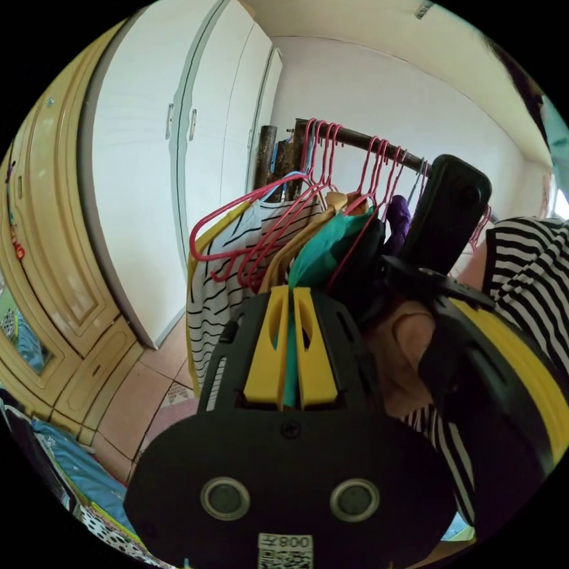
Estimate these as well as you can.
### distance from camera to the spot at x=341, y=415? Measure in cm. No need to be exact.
5

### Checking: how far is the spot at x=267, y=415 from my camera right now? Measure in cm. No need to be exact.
5

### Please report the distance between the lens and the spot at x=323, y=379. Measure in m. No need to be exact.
0.07

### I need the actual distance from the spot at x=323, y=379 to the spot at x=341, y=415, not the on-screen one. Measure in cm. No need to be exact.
2

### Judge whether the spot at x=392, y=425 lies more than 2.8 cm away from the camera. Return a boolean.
True

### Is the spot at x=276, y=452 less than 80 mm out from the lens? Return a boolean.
True

